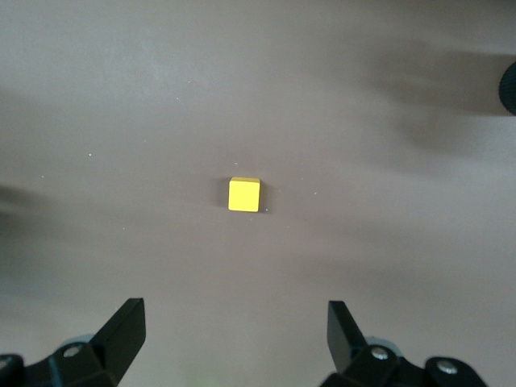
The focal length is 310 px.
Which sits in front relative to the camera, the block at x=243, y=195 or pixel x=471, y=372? Pixel x=471, y=372.
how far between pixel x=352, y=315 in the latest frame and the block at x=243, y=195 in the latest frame Approximately 0.326 meters.
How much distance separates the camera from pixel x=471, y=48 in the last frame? Approximately 0.504 meters.
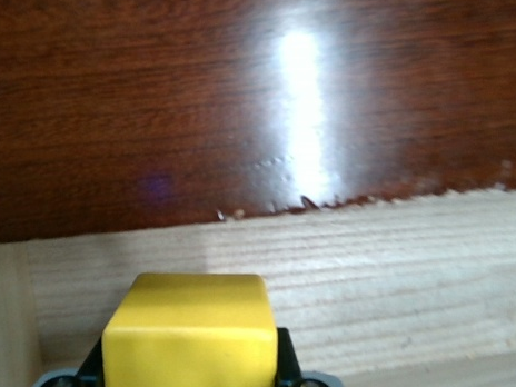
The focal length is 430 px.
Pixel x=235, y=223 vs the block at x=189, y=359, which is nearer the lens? The block at x=189, y=359.
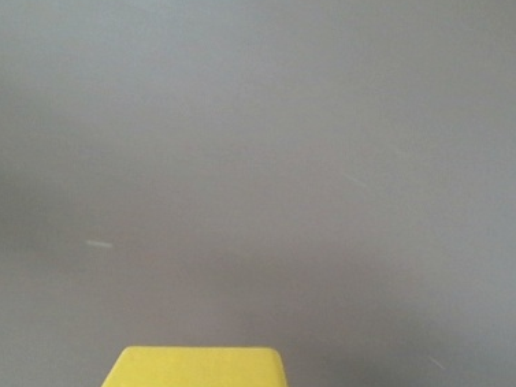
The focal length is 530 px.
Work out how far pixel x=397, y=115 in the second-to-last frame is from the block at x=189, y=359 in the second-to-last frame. Approximately 0.099 meters.
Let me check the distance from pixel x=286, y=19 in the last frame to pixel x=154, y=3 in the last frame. Approximately 0.091 meters.
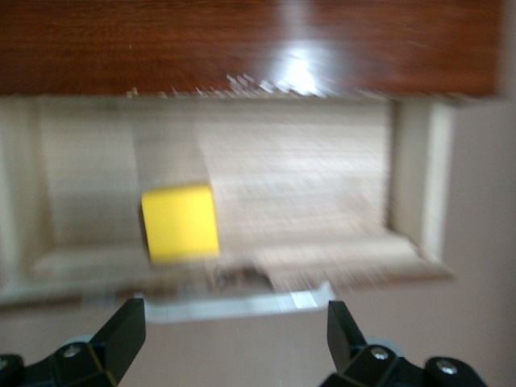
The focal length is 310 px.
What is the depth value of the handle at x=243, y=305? Approximately 0.239 meters.
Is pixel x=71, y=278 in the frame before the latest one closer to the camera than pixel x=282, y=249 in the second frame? No.
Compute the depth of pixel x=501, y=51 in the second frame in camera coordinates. Approximately 0.145 meters.
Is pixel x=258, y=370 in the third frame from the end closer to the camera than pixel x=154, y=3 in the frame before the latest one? Yes.
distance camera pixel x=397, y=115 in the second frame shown Approximately 0.141 meters.
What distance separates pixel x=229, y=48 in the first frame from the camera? Approximately 0.517 meters.
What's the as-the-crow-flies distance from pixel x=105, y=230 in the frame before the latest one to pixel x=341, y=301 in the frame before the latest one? Approximately 0.183 meters.
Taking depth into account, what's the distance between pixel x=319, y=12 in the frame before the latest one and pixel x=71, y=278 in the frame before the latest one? Approximately 0.262 meters.
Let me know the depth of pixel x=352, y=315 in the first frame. Approximately 0.607 meters.
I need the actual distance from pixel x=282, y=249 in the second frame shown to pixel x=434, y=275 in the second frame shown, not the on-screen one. Approximately 0.092 meters.
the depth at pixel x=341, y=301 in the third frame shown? Approximately 0.389 meters.
